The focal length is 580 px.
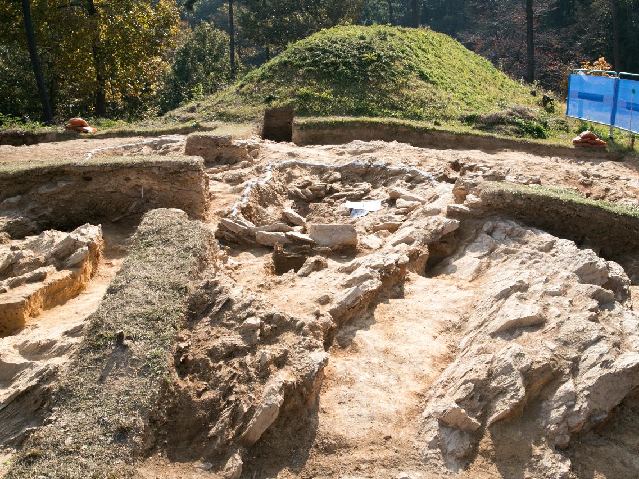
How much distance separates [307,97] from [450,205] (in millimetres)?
8904

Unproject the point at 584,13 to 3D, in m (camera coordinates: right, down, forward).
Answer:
(13.66, -11.63, 29.98)

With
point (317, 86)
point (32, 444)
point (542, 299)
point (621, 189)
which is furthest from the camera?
point (317, 86)

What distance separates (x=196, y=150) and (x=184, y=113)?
5.43m

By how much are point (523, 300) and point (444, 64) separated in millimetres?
14928

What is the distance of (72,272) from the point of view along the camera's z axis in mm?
6595

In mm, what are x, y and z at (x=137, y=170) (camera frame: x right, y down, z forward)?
(-2752, -1048, 8829)

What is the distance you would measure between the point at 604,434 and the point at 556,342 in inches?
32.8

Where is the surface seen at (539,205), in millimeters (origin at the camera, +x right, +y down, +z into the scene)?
(3047, -474, 8053)

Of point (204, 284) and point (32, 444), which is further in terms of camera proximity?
point (204, 284)

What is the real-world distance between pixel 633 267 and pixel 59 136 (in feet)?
41.6

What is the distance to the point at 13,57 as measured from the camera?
21068mm

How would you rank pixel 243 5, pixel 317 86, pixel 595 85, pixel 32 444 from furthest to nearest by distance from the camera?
pixel 243 5 > pixel 317 86 > pixel 595 85 > pixel 32 444

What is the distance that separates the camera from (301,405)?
479cm

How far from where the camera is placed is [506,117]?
1516 cm

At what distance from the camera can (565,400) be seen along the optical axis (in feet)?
15.6

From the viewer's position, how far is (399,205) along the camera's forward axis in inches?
371

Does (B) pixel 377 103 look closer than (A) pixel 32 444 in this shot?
No

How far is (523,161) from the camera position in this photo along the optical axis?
1176 centimetres

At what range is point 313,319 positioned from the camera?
18.2 ft

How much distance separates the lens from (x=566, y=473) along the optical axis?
14.2 ft

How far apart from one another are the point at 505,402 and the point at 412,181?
6.27m

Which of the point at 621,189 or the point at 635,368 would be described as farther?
the point at 621,189
